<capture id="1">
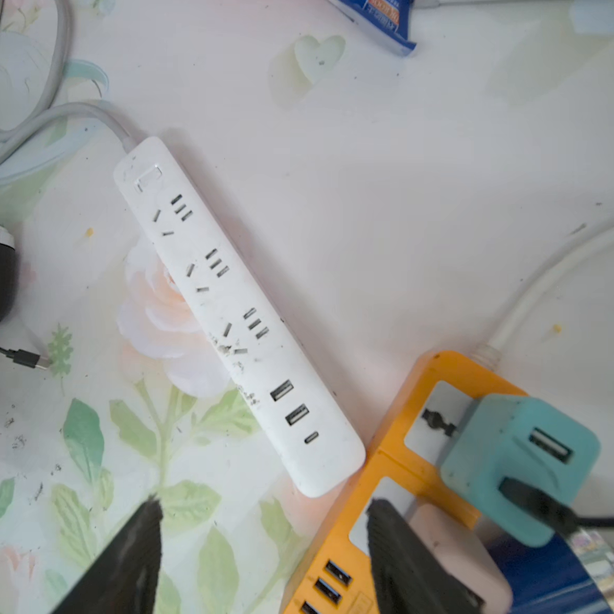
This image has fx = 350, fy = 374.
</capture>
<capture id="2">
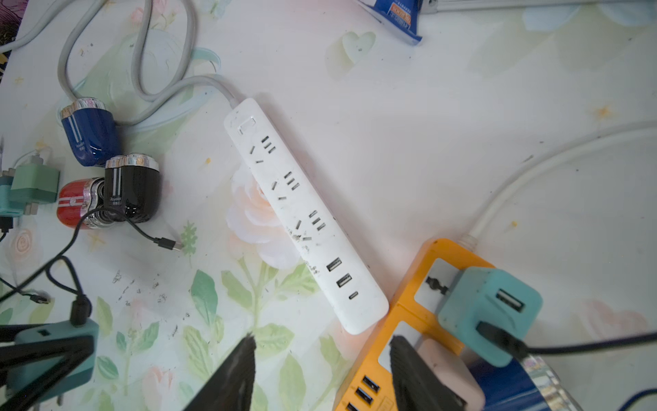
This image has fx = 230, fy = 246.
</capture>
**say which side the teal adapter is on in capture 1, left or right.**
right

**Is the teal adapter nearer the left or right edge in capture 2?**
right

